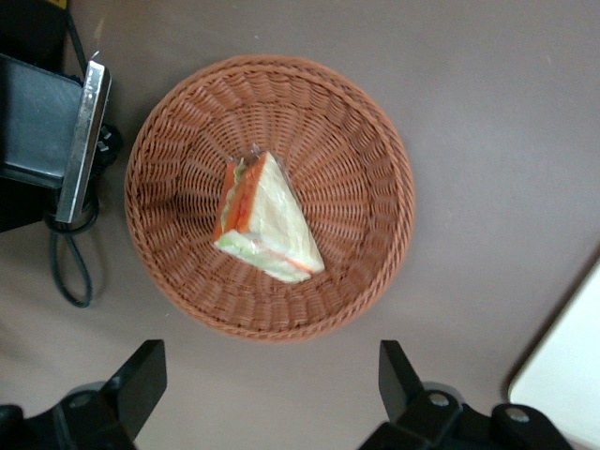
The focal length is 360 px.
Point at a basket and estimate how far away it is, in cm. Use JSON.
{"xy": [361, 169], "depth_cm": 39.2}
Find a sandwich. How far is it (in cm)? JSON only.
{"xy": [266, 221], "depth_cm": 30.8}
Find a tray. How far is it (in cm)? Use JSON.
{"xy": [566, 370], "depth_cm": 45.1}
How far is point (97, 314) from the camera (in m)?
0.464
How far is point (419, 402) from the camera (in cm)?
10.3
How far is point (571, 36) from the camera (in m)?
0.363
